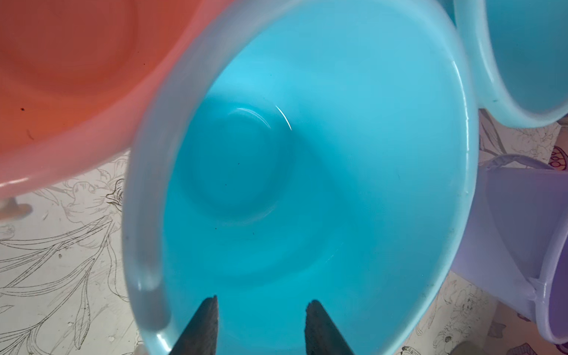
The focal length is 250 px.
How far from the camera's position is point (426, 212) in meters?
0.185

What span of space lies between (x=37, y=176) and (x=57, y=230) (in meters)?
0.208

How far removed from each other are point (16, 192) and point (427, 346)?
0.690 m

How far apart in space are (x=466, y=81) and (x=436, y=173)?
5.7cm

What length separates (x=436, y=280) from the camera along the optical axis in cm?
18.3

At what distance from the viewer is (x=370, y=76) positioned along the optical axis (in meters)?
0.161

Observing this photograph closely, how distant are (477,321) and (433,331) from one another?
16.4cm

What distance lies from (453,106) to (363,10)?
80 millimetres

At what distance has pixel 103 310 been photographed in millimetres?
253

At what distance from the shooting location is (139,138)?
80 millimetres

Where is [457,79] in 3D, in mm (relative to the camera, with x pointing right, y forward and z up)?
(93, 141, 49)

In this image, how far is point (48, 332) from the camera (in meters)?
0.233

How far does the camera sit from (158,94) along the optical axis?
80mm

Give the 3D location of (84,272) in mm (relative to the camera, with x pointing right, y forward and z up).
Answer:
(-202, 238, -90)

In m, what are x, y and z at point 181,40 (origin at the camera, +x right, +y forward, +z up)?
(-0.036, 0.084, 0.045)

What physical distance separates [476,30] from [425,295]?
0.157m

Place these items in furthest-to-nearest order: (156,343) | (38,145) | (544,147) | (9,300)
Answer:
(544,147) → (9,300) → (156,343) → (38,145)

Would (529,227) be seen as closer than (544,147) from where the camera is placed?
Yes

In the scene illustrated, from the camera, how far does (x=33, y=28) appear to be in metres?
0.178

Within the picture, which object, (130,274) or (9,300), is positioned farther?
(9,300)

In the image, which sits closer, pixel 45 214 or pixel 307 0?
pixel 307 0

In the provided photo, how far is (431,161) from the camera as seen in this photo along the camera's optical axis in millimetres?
175

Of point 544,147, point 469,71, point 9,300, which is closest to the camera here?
point 469,71
